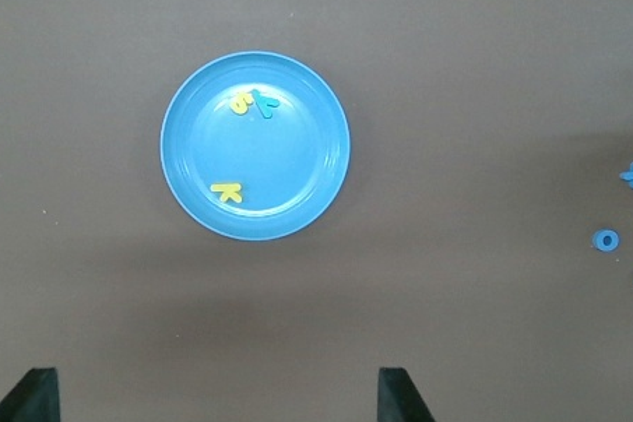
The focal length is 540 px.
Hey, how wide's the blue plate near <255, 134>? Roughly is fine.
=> 0.20m.
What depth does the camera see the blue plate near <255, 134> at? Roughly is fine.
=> 0.58m.
